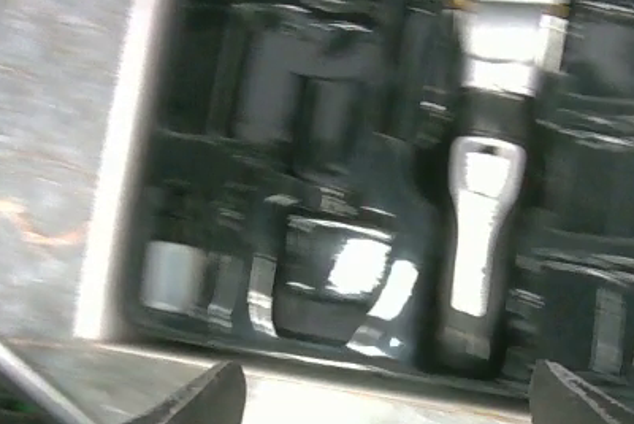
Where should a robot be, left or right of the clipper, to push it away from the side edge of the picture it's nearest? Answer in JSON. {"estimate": "right"}
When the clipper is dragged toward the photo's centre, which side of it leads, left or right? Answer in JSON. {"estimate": "left"}
